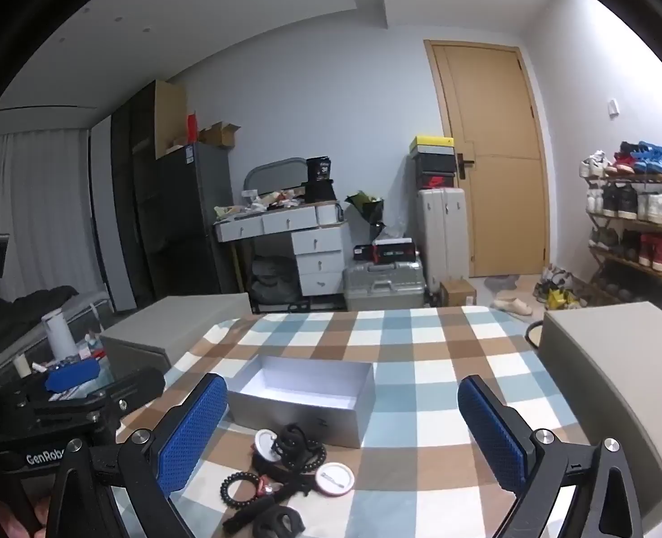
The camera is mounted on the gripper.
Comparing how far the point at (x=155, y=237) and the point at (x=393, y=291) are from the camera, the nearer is the point at (x=393, y=291).
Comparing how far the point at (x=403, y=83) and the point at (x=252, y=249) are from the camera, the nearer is the point at (x=403, y=83).
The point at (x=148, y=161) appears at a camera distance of 6.7 ft.
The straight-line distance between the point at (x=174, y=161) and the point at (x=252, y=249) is 3.5 ft.
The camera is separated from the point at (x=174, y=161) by 6.3 ft.
